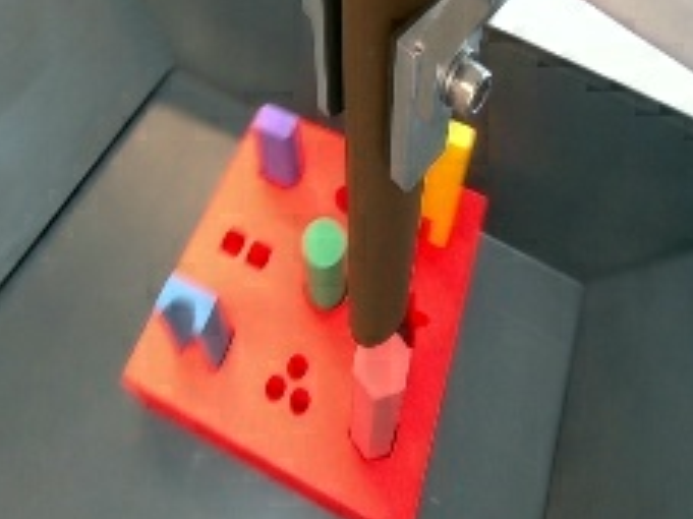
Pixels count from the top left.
**Looking at the purple block at (279, 132), how wide is it (centimetres)? Number only.**
3.3

**How far does the red board lie from the point of view of this shot (centimetres)? Number only.**
37.0

